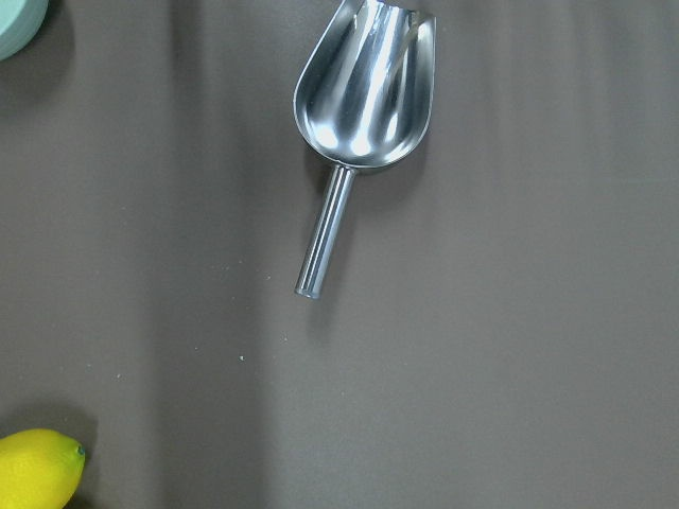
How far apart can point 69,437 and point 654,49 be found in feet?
1.851

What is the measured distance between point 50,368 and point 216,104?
0.249 meters

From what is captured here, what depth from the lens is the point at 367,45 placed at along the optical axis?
1.228ft

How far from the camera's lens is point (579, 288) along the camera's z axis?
39.3 cm

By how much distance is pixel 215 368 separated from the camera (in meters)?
0.390

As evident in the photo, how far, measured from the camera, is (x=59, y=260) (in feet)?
1.280

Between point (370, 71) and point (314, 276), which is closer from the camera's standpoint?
point (314, 276)

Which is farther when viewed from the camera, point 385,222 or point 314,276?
point 385,222

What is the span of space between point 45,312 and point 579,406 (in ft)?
1.420

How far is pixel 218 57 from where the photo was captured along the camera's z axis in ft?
1.292

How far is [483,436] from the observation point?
391 mm

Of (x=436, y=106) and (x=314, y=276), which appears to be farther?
(x=436, y=106)

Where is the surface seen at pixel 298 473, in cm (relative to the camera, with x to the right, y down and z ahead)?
(-3.4, 17.5, 39.0)

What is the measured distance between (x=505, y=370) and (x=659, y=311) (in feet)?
0.437

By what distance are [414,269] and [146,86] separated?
0.260 m

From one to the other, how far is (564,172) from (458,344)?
0.533ft

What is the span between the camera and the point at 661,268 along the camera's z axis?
0.394 m

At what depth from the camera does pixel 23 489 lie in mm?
334

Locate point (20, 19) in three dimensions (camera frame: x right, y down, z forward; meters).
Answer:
(-0.227, -0.166, 0.346)

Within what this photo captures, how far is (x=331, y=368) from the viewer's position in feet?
1.282

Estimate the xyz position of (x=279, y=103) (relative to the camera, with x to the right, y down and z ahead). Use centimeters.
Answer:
(-4.9, -12.0, 39.3)
